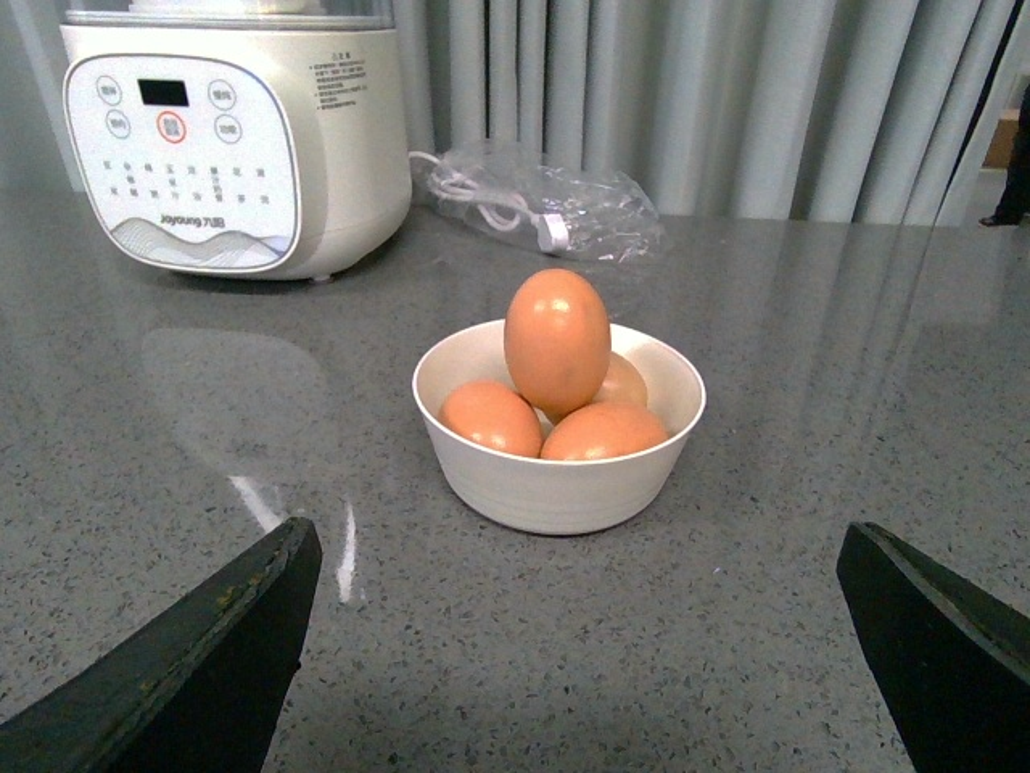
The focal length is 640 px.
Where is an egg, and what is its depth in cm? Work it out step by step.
Position in the image: (556, 321)
Opposite edges: (557, 269), (557, 414)
Size in the image = 414 - 269 = 145 px
Real size ≈ 5.7 cm
Depth = focal length × real size / size in the image = 640 × 5.7 / 145 = 25.2 cm
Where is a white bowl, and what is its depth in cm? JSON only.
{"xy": [531, 495], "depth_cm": 23.1}
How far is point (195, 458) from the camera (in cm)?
29.1
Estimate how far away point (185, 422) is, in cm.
31.5
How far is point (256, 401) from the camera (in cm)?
33.4
